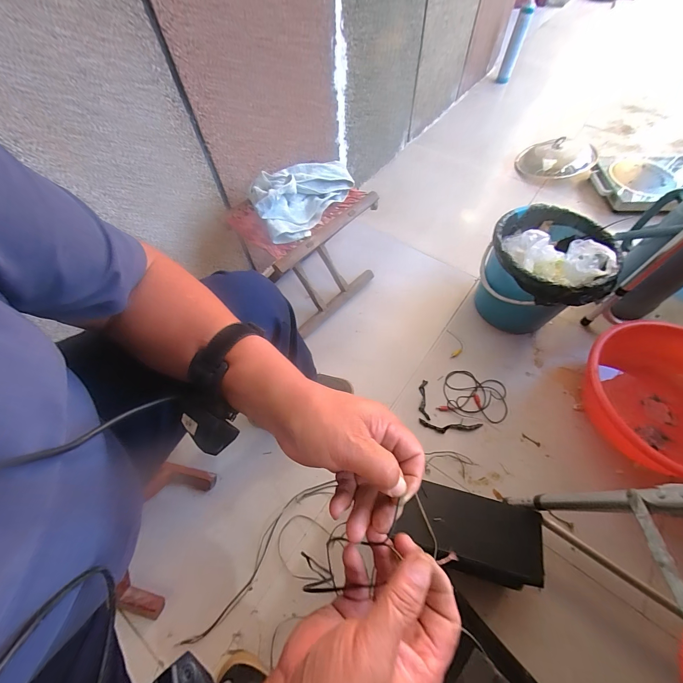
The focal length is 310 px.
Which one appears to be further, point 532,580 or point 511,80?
point 511,80

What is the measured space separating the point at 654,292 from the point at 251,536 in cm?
113.9

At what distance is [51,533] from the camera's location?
0.650 ft

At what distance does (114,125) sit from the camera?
0.52 metres

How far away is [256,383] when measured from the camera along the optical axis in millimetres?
257

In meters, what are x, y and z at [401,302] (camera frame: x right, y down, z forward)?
(0.186, -0.120, 0.950)

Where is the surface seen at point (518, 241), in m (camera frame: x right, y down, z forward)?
(0.436, -0.247, 0.754)

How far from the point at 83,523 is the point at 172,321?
167mm

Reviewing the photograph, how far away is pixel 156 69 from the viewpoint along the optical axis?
0.53 meters

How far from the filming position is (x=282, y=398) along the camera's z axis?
0.819ft

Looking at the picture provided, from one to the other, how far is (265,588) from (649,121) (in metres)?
1.99

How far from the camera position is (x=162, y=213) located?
26.06 inches

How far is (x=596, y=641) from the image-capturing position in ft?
1.84

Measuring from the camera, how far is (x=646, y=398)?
760mm

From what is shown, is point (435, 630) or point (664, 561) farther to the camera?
point (664, 561)

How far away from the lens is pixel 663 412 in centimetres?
73.5

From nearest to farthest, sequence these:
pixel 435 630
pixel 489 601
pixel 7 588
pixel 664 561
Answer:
1. pixel 7 588
2. pixel 435 630
3. pixel 664 561
4. pixel 489 601

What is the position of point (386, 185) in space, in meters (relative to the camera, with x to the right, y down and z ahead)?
(0.213, -0.736, 1.442)

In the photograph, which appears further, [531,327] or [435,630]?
[531,327]

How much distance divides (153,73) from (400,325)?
2.495ft

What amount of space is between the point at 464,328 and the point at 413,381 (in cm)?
23.2

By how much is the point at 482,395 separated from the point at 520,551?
346mm

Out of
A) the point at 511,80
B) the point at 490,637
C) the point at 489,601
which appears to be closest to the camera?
the point at 490,637
